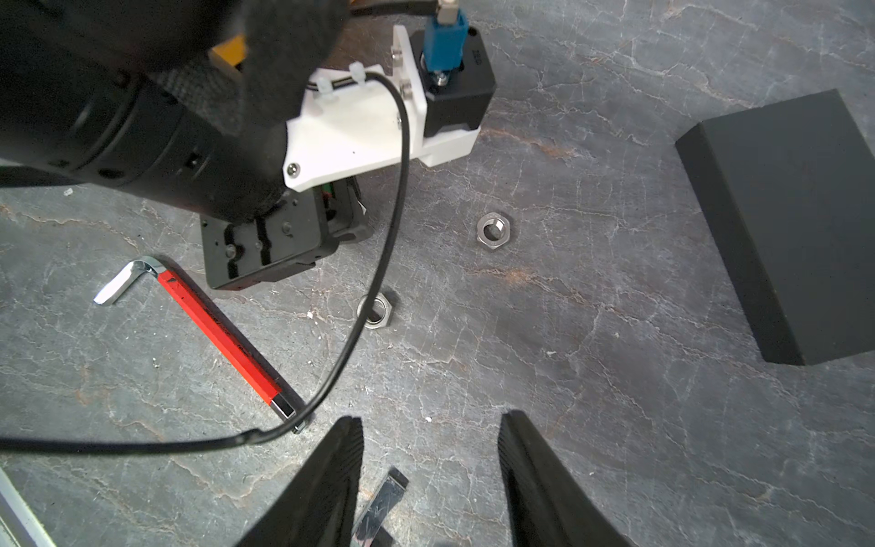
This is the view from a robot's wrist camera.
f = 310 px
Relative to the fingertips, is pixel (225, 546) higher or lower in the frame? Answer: Lower.
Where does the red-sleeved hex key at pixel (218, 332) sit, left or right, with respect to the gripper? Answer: Left.
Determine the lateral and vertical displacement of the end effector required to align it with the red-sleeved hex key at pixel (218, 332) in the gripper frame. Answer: 15.5 centimeters left, 5.0 centimeters down.
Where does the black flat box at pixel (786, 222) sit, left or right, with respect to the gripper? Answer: Right.
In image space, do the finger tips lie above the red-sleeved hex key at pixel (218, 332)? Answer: No.
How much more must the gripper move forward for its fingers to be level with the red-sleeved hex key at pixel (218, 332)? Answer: 11.4 centimeters.
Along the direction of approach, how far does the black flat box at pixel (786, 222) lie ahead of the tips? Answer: 13.1 centimeters.
